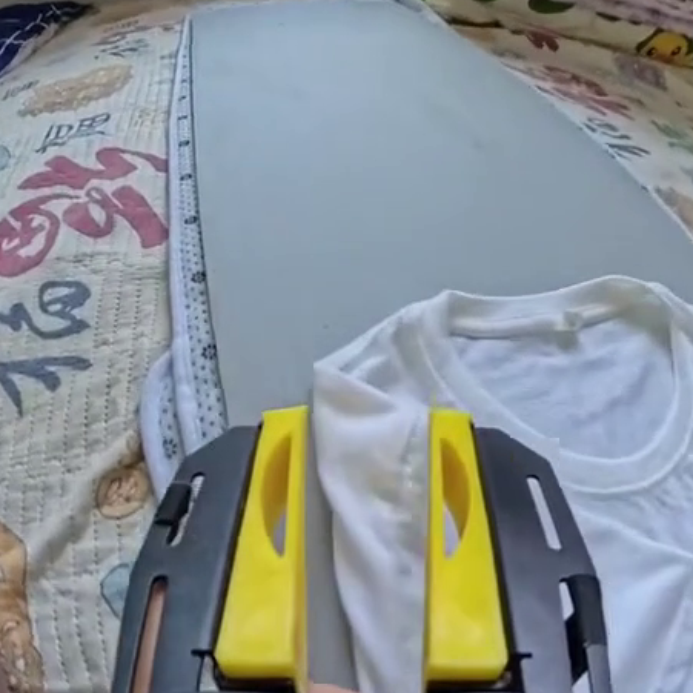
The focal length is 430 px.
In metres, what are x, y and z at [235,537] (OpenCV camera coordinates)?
(-0.022, 0.037, 0.077)

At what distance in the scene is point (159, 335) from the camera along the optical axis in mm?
297

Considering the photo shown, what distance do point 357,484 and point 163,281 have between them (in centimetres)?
22.6

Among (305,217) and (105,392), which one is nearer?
(105,392)

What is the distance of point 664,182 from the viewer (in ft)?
1.63

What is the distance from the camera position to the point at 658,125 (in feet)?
2.11

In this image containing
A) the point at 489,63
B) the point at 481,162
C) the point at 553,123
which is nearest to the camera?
the point at 481,162

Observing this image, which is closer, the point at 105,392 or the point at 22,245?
the point at 105,392

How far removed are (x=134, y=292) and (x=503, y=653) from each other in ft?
1.12

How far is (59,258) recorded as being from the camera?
1.091ft

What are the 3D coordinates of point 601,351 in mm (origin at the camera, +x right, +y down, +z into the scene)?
(187, -1, 285)

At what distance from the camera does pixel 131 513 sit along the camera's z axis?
0.23m

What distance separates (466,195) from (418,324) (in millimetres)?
184

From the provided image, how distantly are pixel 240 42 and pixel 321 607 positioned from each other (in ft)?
2.69

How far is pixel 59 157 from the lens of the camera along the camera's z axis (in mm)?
430

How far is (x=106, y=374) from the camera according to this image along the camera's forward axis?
0.28 metres

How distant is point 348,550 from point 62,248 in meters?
0.35

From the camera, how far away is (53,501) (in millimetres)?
226

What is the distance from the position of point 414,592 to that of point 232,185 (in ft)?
1.14

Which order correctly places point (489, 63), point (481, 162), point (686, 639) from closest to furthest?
point (686, 639)
point (481, 162)
point (489, 63)

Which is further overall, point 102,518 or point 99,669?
point 102,518

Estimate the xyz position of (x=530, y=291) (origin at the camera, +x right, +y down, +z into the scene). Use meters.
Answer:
(0.141, -0.045, 0.315)

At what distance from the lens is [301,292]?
29.6 cm
